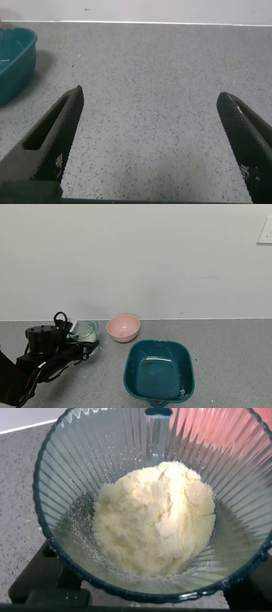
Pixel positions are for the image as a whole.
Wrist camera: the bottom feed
The actual distance between pixel (14, 577) and pixel (8, 587) is close to 0.012 m.
The 3D distance between pixel (6, 592) and pixel (28, 470) comes to 0.165 m.
The front-to-back separation from pixel (8, 587) back to pixel (18, 504) is 0.044 m.
Looking through the camera, pixel (14, 577) is about 0.202 m away.
The distance between the lens and pixel (25, 540) is 0.219 m.
The range from the camera to pixel (28, 470) is 0.263 m.
The z-distance from the camera to pixel (17, 454) is 0.278 m.
